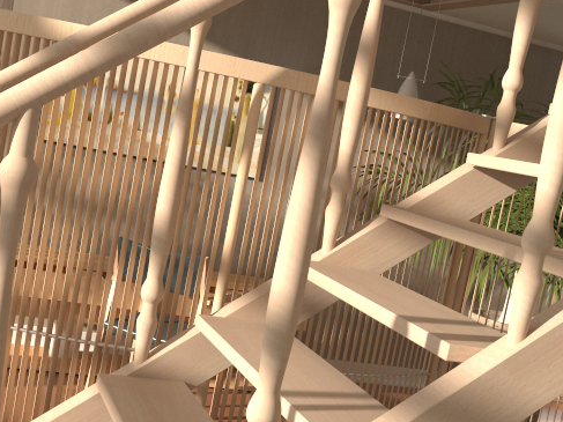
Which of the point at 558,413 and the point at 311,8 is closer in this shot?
the point at 311,8

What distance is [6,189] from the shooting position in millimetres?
1421

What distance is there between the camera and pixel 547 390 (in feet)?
5.61

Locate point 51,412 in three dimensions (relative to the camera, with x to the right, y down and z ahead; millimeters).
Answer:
(-547, 480, 2451)

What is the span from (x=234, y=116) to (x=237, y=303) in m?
3.71

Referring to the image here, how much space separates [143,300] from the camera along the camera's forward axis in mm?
2457

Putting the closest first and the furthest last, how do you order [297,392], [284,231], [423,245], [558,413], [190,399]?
[284,231]
[297,392]
[190,399]
[423,245]
[558,413]

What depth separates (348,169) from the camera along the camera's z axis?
256 centimetres

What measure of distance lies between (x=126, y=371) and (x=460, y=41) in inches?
181

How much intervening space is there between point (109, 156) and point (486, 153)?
98 centimetres

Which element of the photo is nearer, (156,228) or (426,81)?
(156,228)

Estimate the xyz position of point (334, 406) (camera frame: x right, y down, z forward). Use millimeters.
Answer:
(96, 354, 1840)

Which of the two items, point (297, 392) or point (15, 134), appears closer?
point (15, 134)

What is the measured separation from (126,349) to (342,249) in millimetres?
614

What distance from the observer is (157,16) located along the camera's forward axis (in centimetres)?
145

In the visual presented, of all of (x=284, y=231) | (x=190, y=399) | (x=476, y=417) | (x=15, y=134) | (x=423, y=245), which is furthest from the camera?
(x=423, y=245)

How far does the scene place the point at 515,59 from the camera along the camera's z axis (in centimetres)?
267

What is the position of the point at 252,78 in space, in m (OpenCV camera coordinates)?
(-0.07, -0.33, 2.61)

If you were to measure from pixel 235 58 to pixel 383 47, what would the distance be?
3925 mm

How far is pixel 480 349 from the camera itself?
1.74m

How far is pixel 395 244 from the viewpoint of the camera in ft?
8.58

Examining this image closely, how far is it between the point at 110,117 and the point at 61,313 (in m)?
3.43

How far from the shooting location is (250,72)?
261cm
